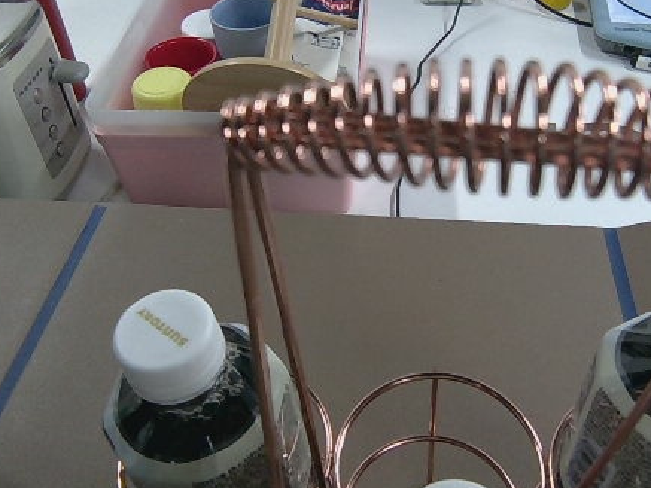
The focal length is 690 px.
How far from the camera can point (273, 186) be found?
0.667 m

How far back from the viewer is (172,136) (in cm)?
62.3

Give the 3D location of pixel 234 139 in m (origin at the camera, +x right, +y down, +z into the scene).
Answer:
(-0.014, -0.017, 0.111)

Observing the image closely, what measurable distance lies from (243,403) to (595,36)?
818 mm

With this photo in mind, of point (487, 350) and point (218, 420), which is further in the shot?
point (487, 350)

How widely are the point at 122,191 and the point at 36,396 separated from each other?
309mm

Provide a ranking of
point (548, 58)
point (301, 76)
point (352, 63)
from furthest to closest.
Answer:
point (548, 58) → point (352, 63) → point (301, 76)

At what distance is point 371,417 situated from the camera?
425mm

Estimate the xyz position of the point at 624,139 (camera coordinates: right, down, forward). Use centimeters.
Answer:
(4.4, -1.5, 9.8)

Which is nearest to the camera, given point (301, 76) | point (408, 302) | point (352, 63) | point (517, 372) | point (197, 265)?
point (517, 372)

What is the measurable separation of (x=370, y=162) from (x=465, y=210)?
59.7cm

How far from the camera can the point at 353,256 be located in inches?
20.35

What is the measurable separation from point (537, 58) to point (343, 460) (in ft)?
2.119

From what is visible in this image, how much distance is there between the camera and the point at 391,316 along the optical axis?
477 mm

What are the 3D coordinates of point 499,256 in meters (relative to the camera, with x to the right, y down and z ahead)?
(0.129, 0.010, 0.507)

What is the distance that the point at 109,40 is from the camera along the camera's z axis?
3.091 feet

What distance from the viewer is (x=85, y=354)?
18.57 inches

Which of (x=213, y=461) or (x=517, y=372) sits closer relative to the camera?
(x=213, y=461)

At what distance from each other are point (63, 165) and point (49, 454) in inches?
13.78

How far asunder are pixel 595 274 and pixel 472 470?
0.179 m

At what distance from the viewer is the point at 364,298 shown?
0.489 meters

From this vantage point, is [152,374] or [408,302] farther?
[408,302]

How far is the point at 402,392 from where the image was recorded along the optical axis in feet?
1.429
